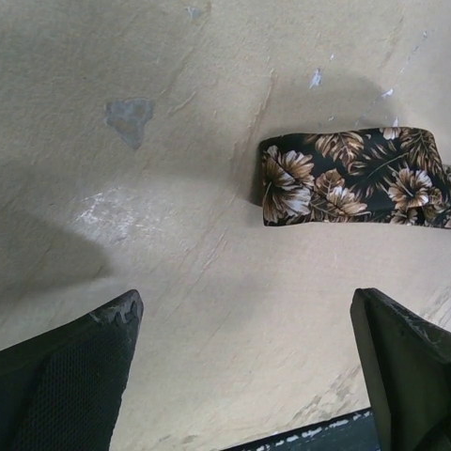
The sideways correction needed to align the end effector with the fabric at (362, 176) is 4.4 cm to the right.
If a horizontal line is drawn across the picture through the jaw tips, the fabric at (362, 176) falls above it.
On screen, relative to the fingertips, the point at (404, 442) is lower.
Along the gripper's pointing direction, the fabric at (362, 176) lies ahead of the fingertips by 4.7 cm.
